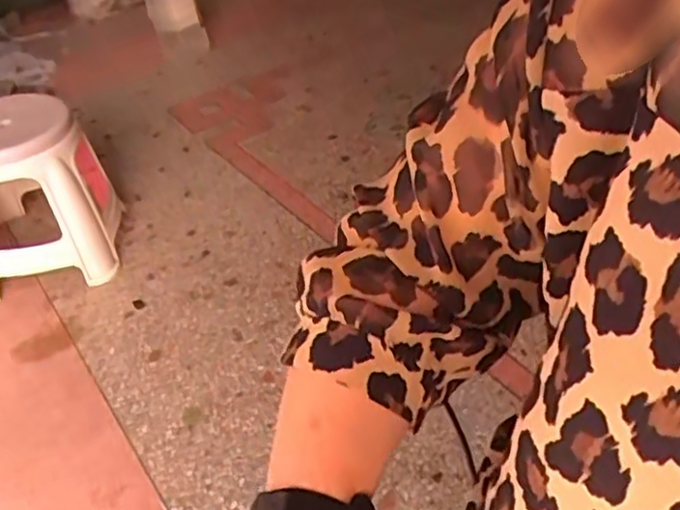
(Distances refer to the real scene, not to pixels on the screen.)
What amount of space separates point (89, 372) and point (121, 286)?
0.226 m

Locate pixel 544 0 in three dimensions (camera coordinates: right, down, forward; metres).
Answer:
(0.070, -0.088, 0.235)

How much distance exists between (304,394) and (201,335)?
985mm

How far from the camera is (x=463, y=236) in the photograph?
12.29 inches

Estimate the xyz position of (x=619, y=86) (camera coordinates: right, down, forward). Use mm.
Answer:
(93, -56, 229)

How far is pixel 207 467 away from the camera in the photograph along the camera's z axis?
1.012 m

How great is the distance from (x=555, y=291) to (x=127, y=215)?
1489 millimetres

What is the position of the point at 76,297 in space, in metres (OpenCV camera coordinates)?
(-0.554, 0.090, 1.373)

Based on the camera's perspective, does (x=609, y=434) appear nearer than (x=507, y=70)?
Yes

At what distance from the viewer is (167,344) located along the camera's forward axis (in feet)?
4.071

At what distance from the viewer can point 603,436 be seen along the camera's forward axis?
0.672 ft

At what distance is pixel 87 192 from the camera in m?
1.493

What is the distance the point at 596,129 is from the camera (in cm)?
23.7

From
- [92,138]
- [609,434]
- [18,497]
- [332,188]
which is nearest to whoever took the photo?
[609,434]

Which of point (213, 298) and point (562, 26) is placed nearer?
point (562, 26)

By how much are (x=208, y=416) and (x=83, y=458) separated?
208mm

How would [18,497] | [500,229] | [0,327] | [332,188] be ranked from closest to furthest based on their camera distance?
[500,229], [18,497], [0,327], [332,188]

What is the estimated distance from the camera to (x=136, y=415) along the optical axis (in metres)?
1.098

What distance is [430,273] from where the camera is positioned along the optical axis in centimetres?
31.8

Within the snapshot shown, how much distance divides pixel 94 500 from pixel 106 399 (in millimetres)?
197

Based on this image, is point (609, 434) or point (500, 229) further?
point (500, 229)

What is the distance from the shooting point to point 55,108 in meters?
1.385

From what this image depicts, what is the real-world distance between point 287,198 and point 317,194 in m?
0.079
